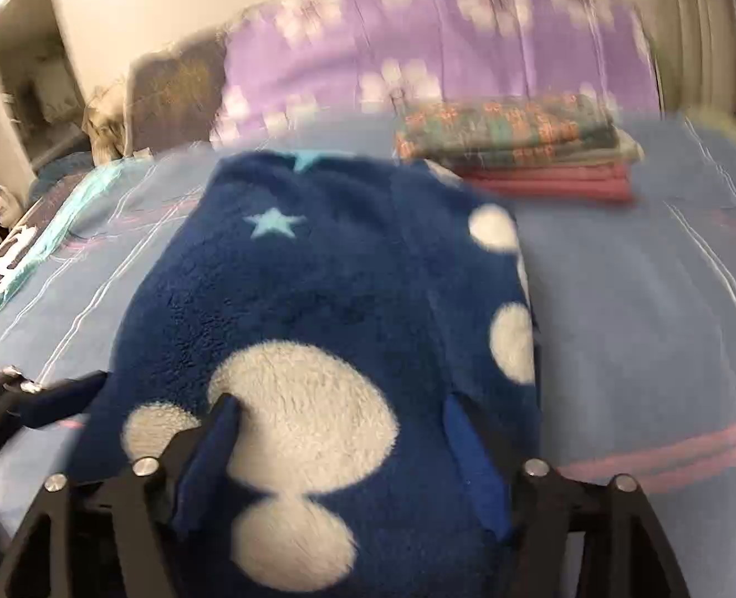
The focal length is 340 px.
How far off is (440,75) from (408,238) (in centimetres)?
91.4

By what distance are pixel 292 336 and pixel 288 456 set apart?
41 millimetres

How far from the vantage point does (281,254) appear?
136 millimetres

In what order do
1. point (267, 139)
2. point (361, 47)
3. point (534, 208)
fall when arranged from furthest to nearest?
point (361, 47) > point (267, 139) > point (534, 208)

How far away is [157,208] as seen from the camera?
0.46m

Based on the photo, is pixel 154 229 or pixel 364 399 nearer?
pixel 364 399

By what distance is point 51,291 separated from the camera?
34.9 cm

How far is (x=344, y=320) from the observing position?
0.12m

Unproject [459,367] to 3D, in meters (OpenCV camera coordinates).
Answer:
(0.032, 0.024, 0.115)

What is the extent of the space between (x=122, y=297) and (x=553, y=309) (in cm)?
38.2

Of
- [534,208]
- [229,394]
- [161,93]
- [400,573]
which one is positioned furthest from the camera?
[161,93]

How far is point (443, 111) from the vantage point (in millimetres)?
296

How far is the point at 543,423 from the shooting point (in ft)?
0.47

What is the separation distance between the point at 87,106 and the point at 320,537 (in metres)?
1.89

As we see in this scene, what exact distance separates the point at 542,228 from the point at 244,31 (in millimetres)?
1226

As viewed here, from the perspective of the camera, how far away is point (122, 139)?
3.457 ft

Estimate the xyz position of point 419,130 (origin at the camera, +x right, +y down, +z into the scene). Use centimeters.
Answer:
(5.0, -15.6, 28.6)

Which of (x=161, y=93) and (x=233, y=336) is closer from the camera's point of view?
(x=233, y=336)

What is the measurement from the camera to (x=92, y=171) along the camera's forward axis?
68.8cm

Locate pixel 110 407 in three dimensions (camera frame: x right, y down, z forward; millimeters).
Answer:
(-98, 41, 98)

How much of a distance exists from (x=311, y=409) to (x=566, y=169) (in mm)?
295

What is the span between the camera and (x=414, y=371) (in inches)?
4.41

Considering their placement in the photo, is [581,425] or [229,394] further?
[581,425]
